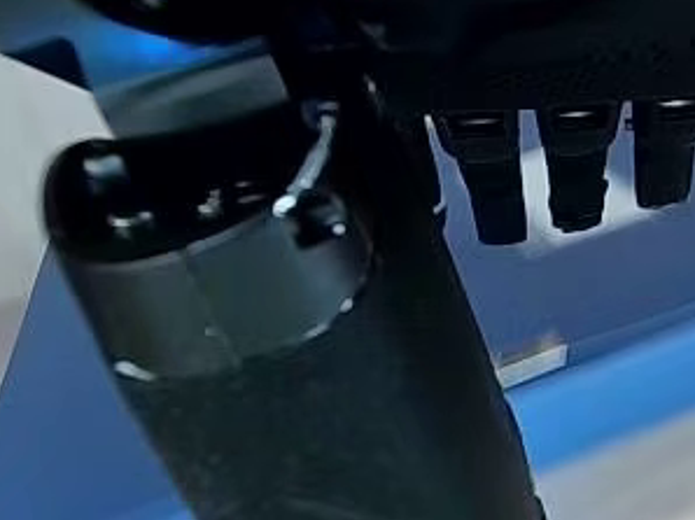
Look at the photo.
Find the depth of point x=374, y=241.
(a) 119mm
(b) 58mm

(b)

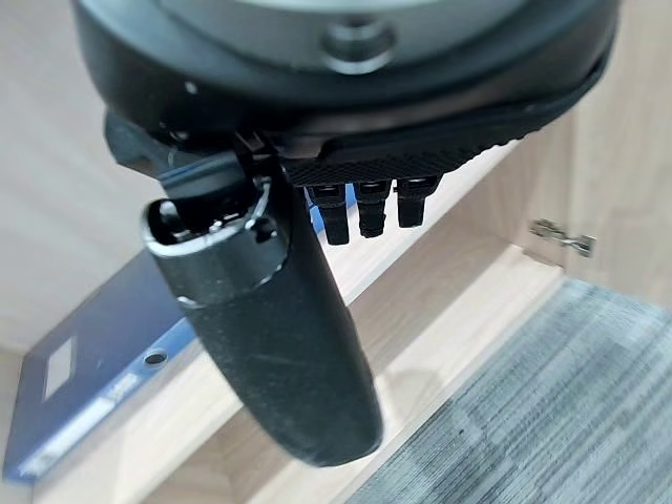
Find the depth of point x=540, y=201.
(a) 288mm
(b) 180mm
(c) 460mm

(c)

